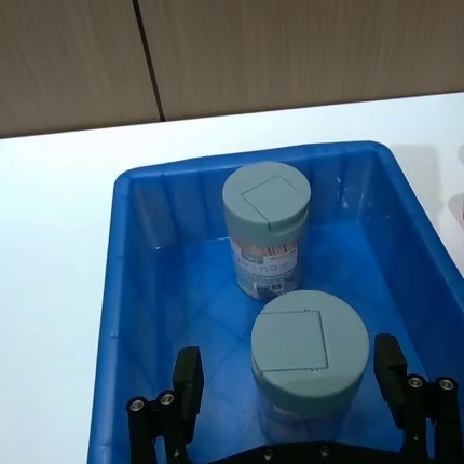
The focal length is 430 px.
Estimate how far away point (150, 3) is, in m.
0.34
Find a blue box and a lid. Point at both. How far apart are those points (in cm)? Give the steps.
Blue box: at (374, 253), depth ≈ 30.0 cm
Lid: at (310, 340), depth ≈ 16.9 cm
Gap across the image ≈ 6.3 cm
Depth gap = 30.0 − 16.9 = 13.1 cm
Distance = √(gap across the image² + depth gap²) = √(6.3² + 13.1²) = 14.5 cm
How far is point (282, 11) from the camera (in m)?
0.36
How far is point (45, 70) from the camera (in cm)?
35.8
